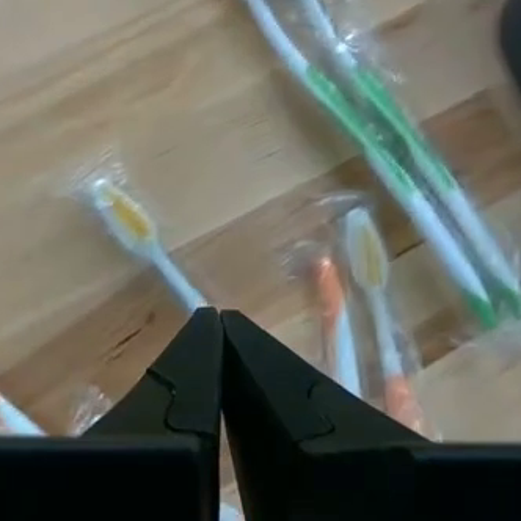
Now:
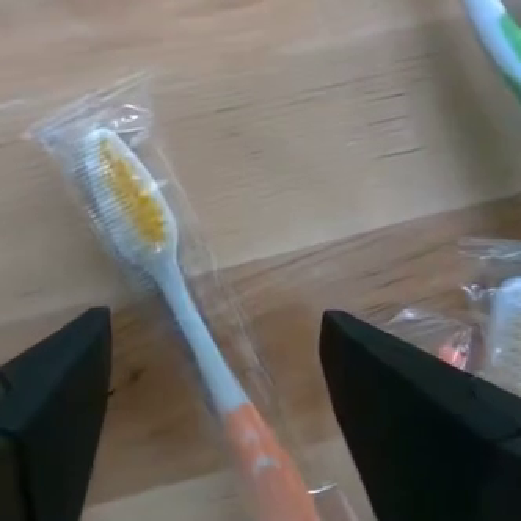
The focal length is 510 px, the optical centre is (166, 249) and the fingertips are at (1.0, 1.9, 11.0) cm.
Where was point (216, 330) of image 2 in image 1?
[191, 279]
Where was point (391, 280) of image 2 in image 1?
[285, 227]
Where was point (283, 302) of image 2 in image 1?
[226, 253]
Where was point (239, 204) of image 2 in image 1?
[187, 204]
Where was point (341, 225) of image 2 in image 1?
[249, 202]
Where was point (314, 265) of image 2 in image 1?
[240, 229]
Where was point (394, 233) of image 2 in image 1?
[282, 199]
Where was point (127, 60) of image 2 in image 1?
[104, 136]
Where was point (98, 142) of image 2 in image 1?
[101, 188]
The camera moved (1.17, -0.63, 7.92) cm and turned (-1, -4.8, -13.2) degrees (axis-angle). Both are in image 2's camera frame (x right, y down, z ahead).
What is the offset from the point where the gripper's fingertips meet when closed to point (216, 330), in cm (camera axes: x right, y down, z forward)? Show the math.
In image 1: (191, 279)
Lens distortion: small
Corrected for the turn = (191, 279) rotated by (1, 4.8, 13.2) degrees = (227, 280)
Parallax in y = 280 − 330 = -50 px
Pixels from centre = 280 − 249 = 31 px
Depth = (focal length × move down − pixels from centre × move ahead) ÷ parallax = (510 × (-0.63) − 31 × 7.92) ÷ (-50) = (-321.3 − 245.52) ÷ (-50) = -566.82 ÷ (-50) = 11.3 cm
Right of the camera = (x − centre x) × depth ÷ focal length = (216 − 166) × 11.3 ÷ 510 = 1.1 cm
Down from the camera = (y − centre y) × depth ÷ focal length = (330 − 249) × 11.3 ÷ 510 = 1.8 cm
From the fingertips = (right, down, depth) − fingertips = (1.1, 1.8, 11.3) − (1.0, 1.9, 11.0) = (0.1, -0.1, 0.3) cm
Between the fingers? yes
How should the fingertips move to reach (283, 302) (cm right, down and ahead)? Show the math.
In image 1: (226, 253)
Lens distortion: small
Corrected for the turn = (226, 253) rotated by (1, 4.8, 13.2) degrees = (268, 263)
Parallax in y = 263 − 302 = -39 px
Pixels from centre = 263 − 249 = 14 px
Depth = (focal length × move down − pixels from centre × move ahead) ÷ parallax = (510 × (-0.63) − 14 × 7.92) ÷ (-39) = (-321.3 − 110.88) ÷ (-39) = -432.18 ÷ (-39) = 11.1 cm
Right of the camera = (x − centre x) × depth ÷ focal length = (283 − 166) × 11.1 ÷ 510 = 2.5 cm
Down from the camera = (y − centre y) × depth ÷ focal length = (302 − 249) × 11.1 ÷ 510 = 1.2 cm
From the fingertips = (right, down, depth) − fingertips = (2.5, 1.2, 11.1) − (1.0, 1.9, 11.0) = (1.5, -0.7, 0.1) cm
Between the fingers? yes
